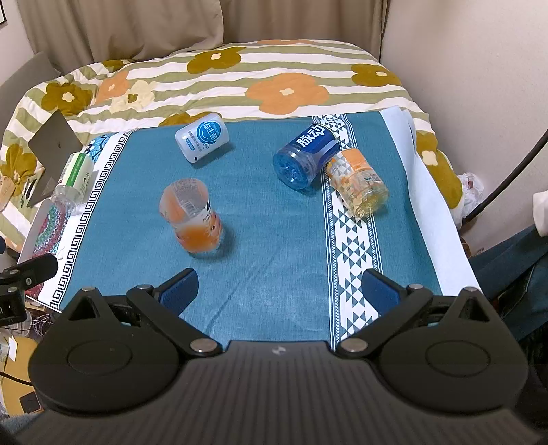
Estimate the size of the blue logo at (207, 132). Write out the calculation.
Real span ≈ 3.9 cm
Opposite edges: (198, 139), (219, 125)
Apparent span = √((219 − 198)² + (139 − 125)²) = 25 px
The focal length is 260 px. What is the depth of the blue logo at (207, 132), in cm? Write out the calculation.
Distance from the camera = focal length × real span / apparent span = 260 × 3.9 / 25 = 40.6 cm
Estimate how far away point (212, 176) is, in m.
0.397
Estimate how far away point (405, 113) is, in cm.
43.2
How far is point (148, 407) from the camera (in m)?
0.033
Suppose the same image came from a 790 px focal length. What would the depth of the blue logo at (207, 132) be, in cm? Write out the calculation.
Distance from the camera = focal length × real span / apparent span = 790 × 3.9 / 25 = 123.2 cm
